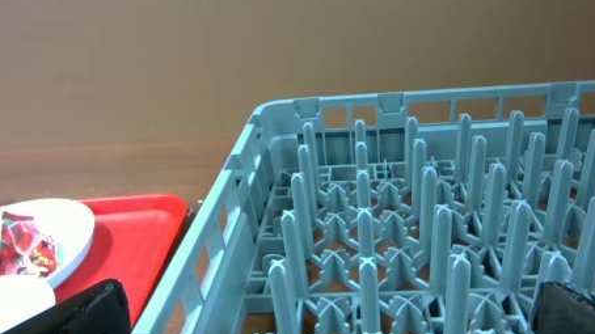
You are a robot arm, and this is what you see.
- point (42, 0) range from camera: 583 mm
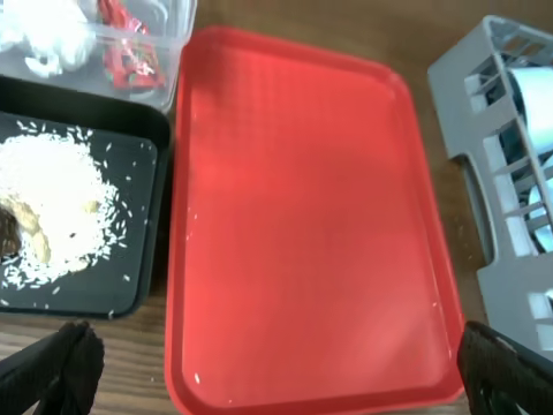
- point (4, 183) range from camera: 304 mm
